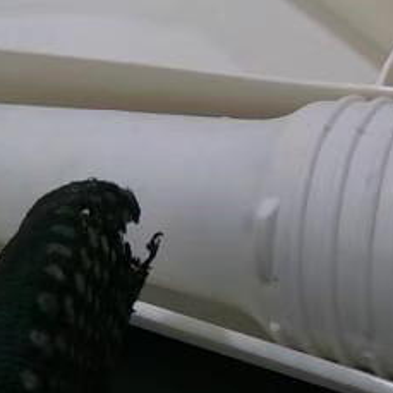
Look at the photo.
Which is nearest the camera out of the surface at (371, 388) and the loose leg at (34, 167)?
the surface at (371, 388)

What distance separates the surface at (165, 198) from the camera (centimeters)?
11.2 centimeters

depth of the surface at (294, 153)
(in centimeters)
10.0 centimeters

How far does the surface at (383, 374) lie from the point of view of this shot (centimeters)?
9.4 centimeters

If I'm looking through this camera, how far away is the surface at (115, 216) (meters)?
0.093 meters

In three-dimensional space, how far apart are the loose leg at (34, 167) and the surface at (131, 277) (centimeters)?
4.4 centimeters

